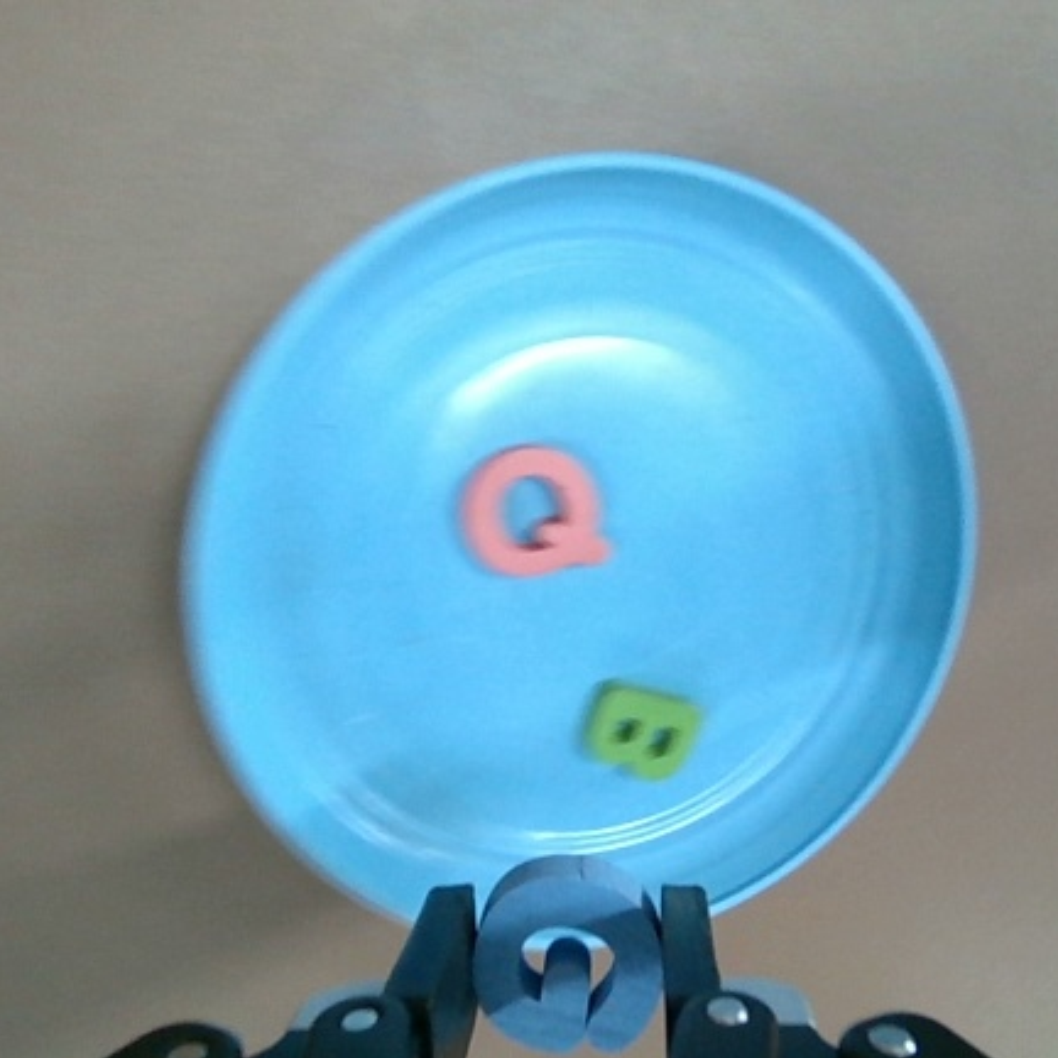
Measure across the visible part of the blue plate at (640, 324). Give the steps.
True span ≈ 19.4 cm
Edge pixels: (187, 545), (973, 521)
Apparent span = √((973 - 187)² + (545 - 521)²) = 786 px
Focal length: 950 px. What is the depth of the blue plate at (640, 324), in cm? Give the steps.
Distance = focal length × true span / apparent span = 950 × 19.4 / 786 = 23.4 cm
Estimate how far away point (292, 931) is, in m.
0.25
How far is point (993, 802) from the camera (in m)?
0.32
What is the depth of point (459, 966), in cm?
14.2
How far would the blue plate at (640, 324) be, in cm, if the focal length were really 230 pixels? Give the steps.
Distance = focal length × true span / apparent span = 230 × 19.4 / 786 = 5.7 cm
